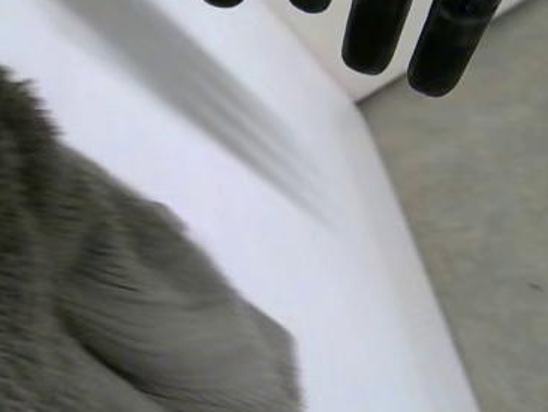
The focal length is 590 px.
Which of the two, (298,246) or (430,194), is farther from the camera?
(430,194)

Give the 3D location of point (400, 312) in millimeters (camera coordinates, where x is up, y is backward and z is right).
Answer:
(-95, -546, 111)

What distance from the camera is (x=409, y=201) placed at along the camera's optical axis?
0.784 m

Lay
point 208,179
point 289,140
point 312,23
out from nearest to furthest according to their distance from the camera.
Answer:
point 208,179 < point 289,140 < point 312,23

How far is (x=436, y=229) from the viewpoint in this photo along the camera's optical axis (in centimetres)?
74.6

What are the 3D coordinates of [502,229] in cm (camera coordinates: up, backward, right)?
(-2.7, -70.1, 25.4)

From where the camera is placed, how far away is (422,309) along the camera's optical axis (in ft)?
2.050

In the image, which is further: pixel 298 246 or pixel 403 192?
pixel 403 192

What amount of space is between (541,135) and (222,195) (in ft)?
1.694

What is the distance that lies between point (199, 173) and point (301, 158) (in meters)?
0.188

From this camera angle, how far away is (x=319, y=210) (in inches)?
19.05

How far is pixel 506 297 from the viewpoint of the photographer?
0.664 m

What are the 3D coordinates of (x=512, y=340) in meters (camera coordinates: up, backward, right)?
(-0.140, -0.641, 0.244)

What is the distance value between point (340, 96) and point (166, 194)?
57.0 centimetres

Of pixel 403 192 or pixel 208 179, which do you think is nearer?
pixel 208 179

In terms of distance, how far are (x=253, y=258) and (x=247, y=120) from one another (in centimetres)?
13.8

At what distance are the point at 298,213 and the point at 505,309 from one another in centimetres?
33.3

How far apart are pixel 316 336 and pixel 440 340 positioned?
0.304m

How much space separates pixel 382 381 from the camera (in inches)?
16.70

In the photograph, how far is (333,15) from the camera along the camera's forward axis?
0.765 metres

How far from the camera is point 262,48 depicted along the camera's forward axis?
584mm

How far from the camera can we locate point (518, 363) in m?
0.629

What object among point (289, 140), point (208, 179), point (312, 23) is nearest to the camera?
point (208, 179)
